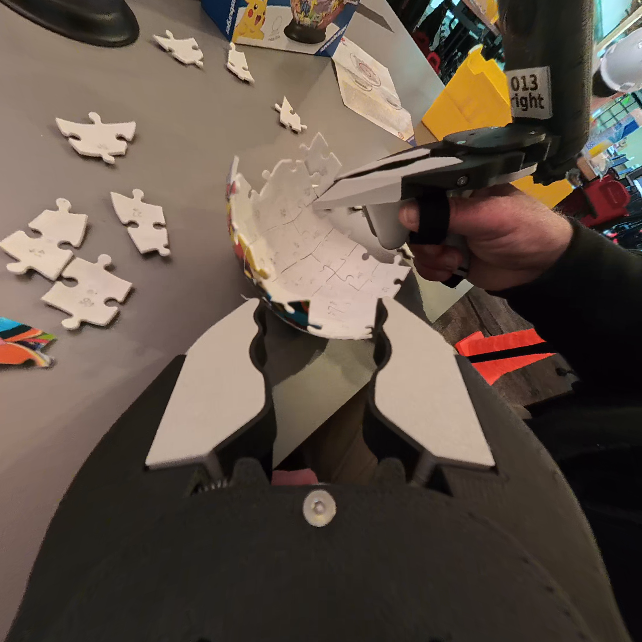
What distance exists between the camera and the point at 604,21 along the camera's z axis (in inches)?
154.79

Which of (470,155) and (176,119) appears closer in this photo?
(470,155)

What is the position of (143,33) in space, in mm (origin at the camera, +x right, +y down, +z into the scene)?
(-144, -233, 218)

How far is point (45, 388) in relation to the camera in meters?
0.114

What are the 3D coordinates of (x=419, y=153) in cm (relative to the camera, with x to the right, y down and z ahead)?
(7.6, -13.0, 20.9)

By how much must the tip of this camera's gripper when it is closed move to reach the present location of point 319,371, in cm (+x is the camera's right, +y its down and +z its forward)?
(-0.1, 4.5, 4.4)

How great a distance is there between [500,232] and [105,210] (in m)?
0.257

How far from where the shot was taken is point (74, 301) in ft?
0.422

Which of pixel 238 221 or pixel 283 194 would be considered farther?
pixel 283 194

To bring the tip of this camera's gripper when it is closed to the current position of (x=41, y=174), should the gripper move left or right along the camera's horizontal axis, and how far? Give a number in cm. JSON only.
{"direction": "left", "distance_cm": 14.9}

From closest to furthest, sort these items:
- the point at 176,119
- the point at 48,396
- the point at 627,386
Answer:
the point at 48,396 → the point at 176,119 → the point at 627,386

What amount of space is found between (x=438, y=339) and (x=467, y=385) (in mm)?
22

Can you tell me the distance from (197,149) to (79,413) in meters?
0.190

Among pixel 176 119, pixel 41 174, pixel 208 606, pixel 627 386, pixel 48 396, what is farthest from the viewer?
pixel 627 386

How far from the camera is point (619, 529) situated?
0.129 metres

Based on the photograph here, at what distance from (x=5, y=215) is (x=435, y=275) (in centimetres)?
28.3

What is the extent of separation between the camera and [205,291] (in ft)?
0.546

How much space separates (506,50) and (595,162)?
188.8 cm

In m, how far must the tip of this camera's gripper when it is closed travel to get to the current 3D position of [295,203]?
0.087

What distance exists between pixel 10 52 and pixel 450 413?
29.5 cm

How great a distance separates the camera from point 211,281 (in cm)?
17.1

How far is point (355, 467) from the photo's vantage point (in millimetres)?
183

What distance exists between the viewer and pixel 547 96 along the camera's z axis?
0.551 feet

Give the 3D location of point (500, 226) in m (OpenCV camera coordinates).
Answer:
(0.128, -0.067, 0.192)

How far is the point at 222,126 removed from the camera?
0.226 m

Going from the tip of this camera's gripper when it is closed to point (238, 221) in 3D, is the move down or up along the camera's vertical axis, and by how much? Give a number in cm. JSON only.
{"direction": "up", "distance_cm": 4.0}
